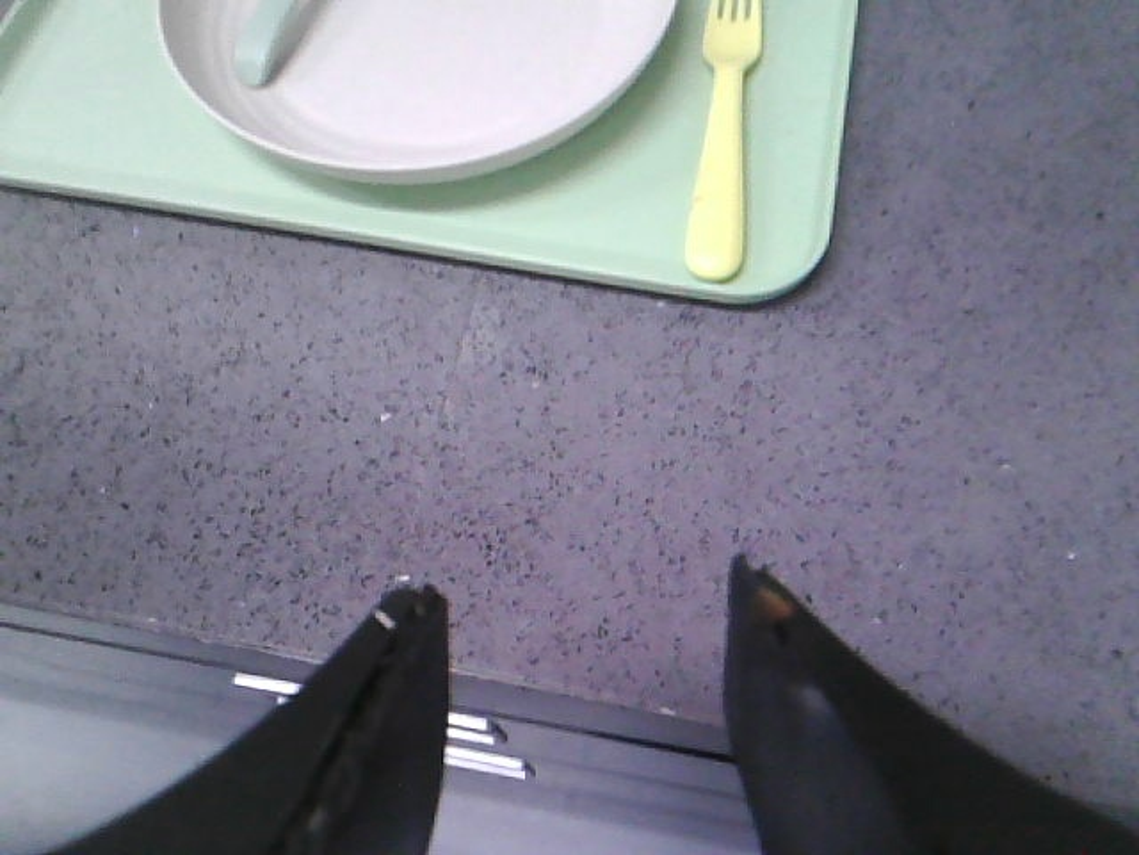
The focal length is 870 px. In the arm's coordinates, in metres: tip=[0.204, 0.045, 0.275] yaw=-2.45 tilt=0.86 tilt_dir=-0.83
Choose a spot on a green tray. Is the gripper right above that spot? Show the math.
Green tray: pixel (100, 123)
Where the gripper would land: (621, 779)
Gap right in the picture ≈ -0.216 m
Gap up in the picture ≈ 0.271 m
Picture right, in the arm's axes = (cos(yaw), sin(yaw)) = (cos(-2.45), sin(-2.45)) = (-0.770, -0.638)
Picture up, in the arm's axes = (-sin(yaw), cos(yaw)) = (0.638, -0.770)
Move = gap right × picture right + gap up × picture up = -0.216 × (-0.770, -0.638) + 0.271 × (0.638, -0.770) = (0.339, -0.071) m
Target = tip + move = (0.204, 0.045) + (0.339, -0.071) = (0.543, -0.026) m
Distance to move = √(0.339² + (-0.071)²) = 0.346 m
Lined up (within 0.02 m)? 0.346 ≥ 0.02, so no
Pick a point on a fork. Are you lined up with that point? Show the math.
Fork: pixel (734, 31)
Where the gripper would land: (621, 779)
Gap right in the picture ≈ 0.066 m
Gap up in the picture ≈ 0.307 m
Picture right, in the arm's axes = (cos(yaw), sin(yaw)) = (cos(-2.45), sin(-2.45)) = (-0.770, -0.638)
Picture up, in the arm's axes = (-sin(yaw), cos(yaw)) = (0.638, -0.770)
Move = gap right × picture right + gap up × picture up = 0.066 × (-0.770, -0.638) + 0.307 × (0.638, -0.770) = (0.145, -0.278) m
Target = tip + move = (0.204, 0.045) + (0.145, -0.278) = (0.349, -0.233) m
Distance to move = √(0.145² + (-0.278)²) = 0.314 m
Lined up (within 0.02 m)? 0.314 ≥ 0.02, so no
